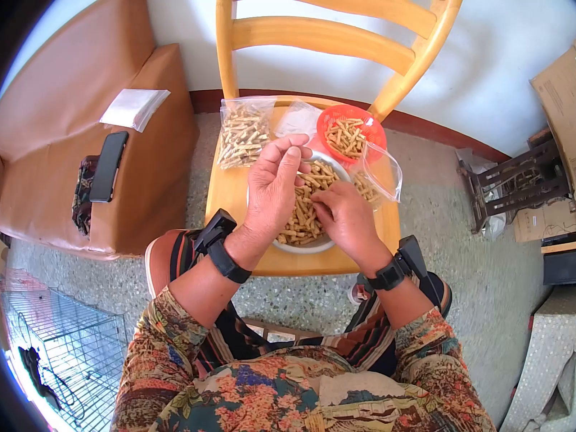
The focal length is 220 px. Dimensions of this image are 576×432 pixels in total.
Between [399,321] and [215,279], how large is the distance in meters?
0.28

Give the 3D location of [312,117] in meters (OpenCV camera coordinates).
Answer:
(0.056, -0.245, 0.510)

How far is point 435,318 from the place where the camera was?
0.27m

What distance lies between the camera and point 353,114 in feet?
1.58

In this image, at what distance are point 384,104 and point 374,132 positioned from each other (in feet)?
0.28

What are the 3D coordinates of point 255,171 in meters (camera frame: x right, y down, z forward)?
(-0.040, -0.054, 0.266)

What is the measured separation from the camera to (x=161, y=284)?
28.9 centimetres

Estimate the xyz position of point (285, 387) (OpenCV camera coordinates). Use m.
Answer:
(-0.010, 0.215, 0.219)

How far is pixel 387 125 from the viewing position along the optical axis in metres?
1.00

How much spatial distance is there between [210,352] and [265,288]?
49.3 cm

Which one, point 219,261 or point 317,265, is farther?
point 317,265

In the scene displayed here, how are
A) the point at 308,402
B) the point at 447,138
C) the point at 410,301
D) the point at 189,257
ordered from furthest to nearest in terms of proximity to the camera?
1. the point at 447,138
2. the point at 189,257
3. the point at 410,301
4. the point at 308,402

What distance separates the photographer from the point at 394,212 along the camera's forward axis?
464 mm

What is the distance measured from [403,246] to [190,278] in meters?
0.31

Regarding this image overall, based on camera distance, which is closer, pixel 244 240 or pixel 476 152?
pixel 244 240

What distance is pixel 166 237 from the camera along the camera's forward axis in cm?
32.3

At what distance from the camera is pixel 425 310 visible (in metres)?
0.28

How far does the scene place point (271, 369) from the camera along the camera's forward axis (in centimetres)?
25.8

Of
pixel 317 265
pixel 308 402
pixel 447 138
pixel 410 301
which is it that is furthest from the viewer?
pixel 447 138

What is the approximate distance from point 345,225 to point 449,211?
1.01 metres

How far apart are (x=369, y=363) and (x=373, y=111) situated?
60.3cm

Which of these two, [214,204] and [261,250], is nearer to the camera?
[261,250]

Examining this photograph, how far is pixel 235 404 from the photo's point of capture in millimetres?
171
